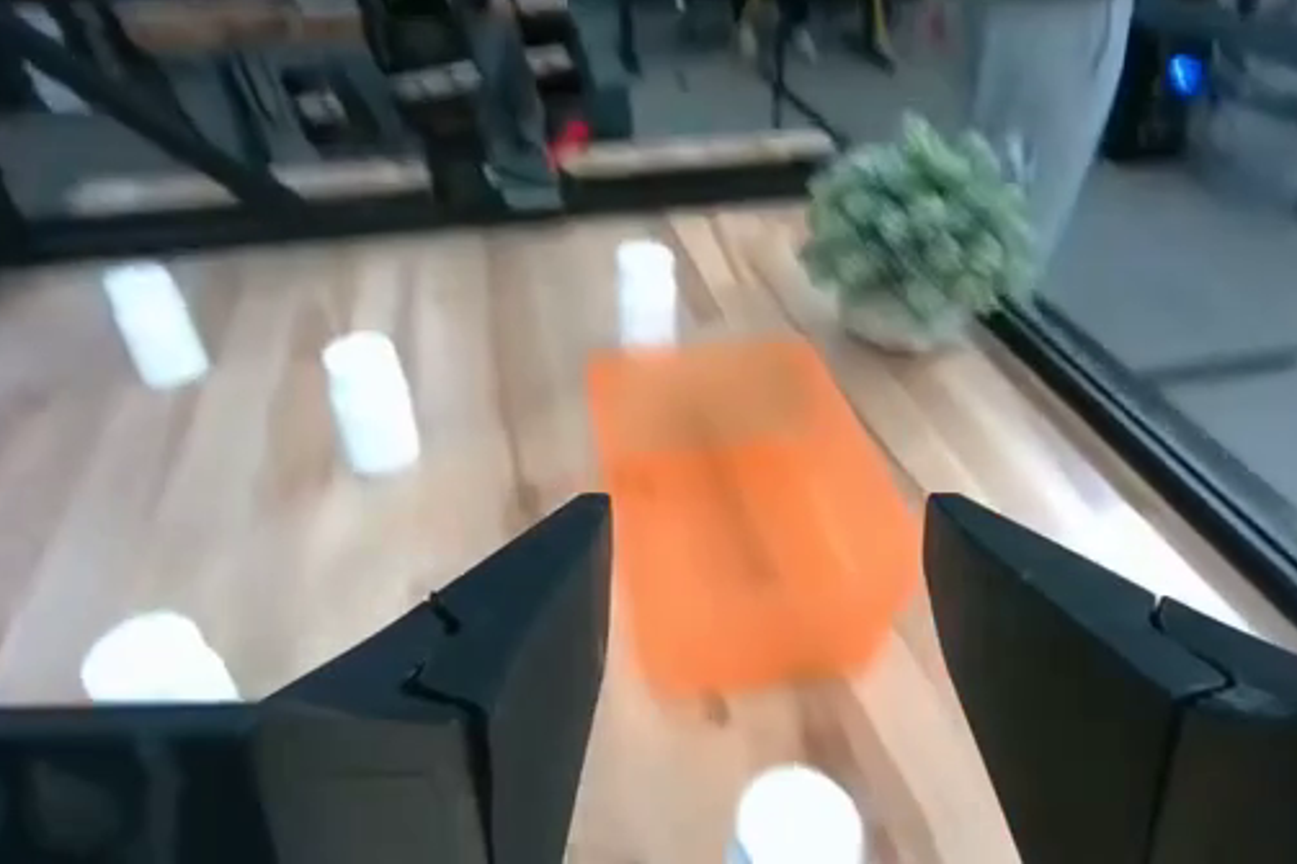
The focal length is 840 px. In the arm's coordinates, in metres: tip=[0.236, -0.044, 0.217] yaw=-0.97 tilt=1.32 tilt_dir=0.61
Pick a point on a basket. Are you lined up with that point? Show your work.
Basket: pixel (751, 517)
Where the gripper would land if lowered straight down: below the image
Gap right in the image ≈ 0.008 m
Gap up in the image ≈ 0.261 m
Image right, in the arm's axes = (cos(yaw), sin(yaw)) = (cos(-0.97), sin(-0.97)) = (0.565, -0.825)
Image up, in the arm's axes = (-sin(yaw), cos(yaw)) = (0.825, 0.565)
Move = gap right × image right + gap up × image up = 0.008 × (0.565, -0.825) + 0.261 × (0.825, 0.565) = (0.220, 0.141) m
New position = tip + move = (0.236, -0.044) + (0.220, 0.141) = (0.456, 0.097) m
Length of the move = √(0.220² + 0.141²) = 0.261 m
Lined up (within 0.02 m)? 0.261 ≥ 0.02, so no
